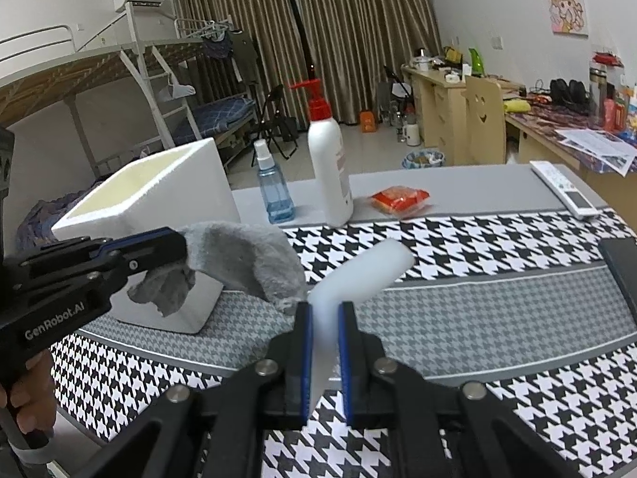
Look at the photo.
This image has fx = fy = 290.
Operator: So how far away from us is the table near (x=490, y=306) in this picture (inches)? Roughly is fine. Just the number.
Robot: 10
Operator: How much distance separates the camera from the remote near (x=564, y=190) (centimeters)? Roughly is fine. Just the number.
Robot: 34
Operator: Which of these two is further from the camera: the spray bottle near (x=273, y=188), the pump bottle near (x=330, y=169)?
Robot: spray bottle
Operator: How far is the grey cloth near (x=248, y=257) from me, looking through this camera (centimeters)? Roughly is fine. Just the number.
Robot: 18
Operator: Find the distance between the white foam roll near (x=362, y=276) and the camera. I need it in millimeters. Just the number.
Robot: 134
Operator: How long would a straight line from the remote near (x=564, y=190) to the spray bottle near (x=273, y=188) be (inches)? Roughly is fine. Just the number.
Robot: 18
